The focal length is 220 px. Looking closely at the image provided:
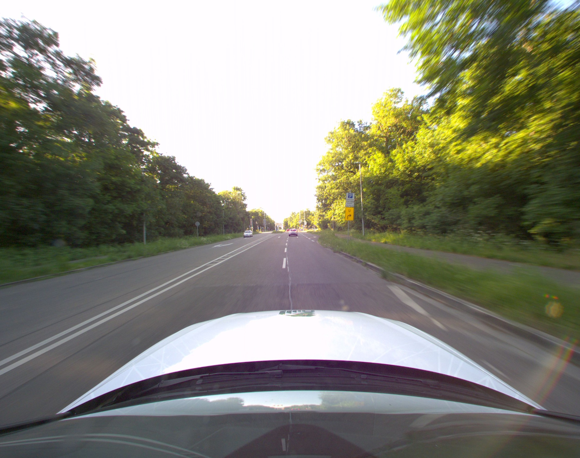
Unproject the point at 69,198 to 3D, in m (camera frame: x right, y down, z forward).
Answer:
(-15.95, -2.07, 15.40)

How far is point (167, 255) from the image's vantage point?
15.6 m

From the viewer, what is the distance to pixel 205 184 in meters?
48.4

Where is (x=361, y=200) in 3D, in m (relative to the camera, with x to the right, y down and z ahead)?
(7.61, -3.05, 24.43)

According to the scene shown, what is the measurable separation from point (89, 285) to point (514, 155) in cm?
1655

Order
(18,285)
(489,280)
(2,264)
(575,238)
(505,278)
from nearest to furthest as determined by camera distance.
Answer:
(505,278), (489,280), (575,238), (18,285), (2,264)

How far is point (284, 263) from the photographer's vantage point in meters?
9.42

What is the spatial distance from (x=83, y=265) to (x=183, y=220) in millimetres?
27171

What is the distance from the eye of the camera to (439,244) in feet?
37.6

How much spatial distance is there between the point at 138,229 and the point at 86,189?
32.1 feet

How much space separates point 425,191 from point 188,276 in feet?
71.3

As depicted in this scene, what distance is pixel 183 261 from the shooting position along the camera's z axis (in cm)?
1047

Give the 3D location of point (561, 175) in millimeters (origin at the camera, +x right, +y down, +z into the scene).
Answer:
(8933, -1735, 7257)

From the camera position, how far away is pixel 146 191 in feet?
72.2

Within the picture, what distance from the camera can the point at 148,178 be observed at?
75.2 ft

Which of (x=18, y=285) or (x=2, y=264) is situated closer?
(x=18, y=285)

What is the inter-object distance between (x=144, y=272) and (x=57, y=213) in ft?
44.1

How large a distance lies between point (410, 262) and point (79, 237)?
895 inches

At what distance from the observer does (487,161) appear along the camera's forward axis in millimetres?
12575

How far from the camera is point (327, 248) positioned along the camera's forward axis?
16.9 meters

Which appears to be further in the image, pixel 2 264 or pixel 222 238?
pixel 222 238

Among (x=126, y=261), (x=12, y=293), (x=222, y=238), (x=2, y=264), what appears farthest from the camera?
(x=222, y=238)
